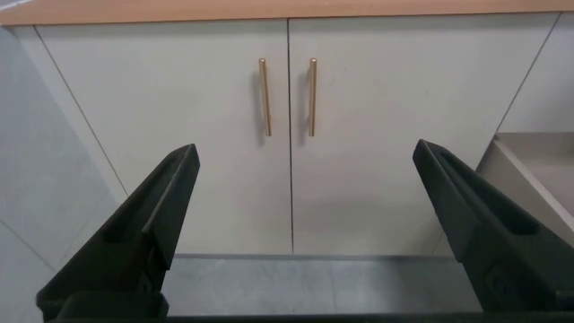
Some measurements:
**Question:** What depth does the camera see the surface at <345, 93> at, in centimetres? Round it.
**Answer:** about 50 centimeters

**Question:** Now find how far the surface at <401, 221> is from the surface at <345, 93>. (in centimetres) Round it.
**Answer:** about 40 centimeters

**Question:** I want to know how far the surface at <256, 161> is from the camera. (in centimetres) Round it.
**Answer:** about 60 centimeters

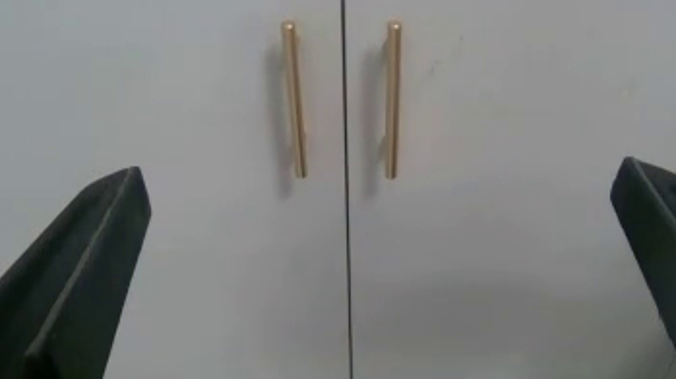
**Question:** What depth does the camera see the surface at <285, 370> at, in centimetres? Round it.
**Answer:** about 77 centimeters

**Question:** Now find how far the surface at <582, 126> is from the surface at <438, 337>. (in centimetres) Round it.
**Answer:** about 31 centimeters

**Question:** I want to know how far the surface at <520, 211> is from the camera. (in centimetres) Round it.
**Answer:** about 61 centimeters

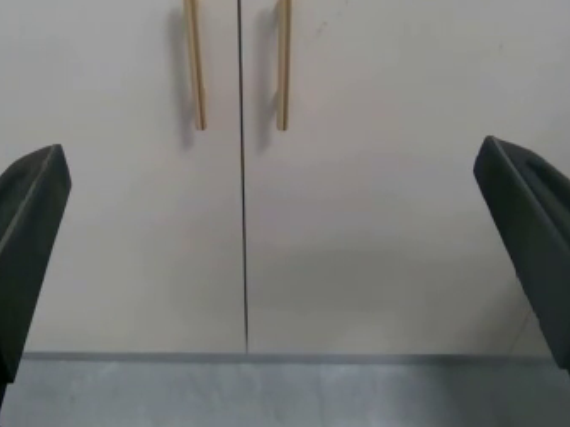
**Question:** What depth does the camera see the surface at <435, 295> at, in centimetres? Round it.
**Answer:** about 77 centimeters

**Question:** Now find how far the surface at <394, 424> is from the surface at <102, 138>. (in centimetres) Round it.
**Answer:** about 63 centimeters

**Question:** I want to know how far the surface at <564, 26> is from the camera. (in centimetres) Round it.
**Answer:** about 50 centimeters

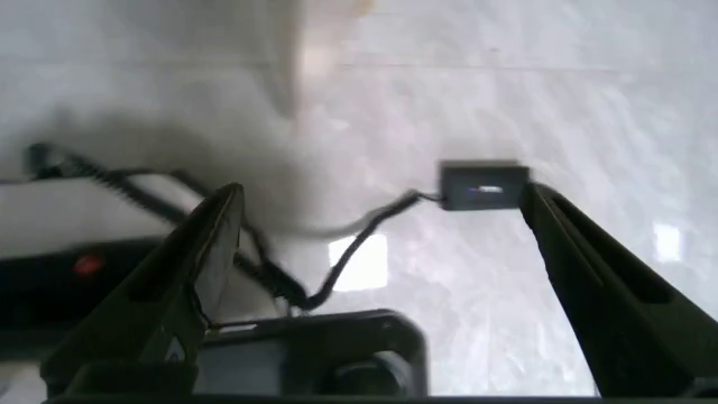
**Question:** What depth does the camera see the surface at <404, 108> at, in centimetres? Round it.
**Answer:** about 77 centimeters

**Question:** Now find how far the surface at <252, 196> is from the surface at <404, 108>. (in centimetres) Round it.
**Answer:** about 36 centimeters

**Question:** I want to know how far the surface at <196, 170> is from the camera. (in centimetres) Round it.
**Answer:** about 72 centimeters

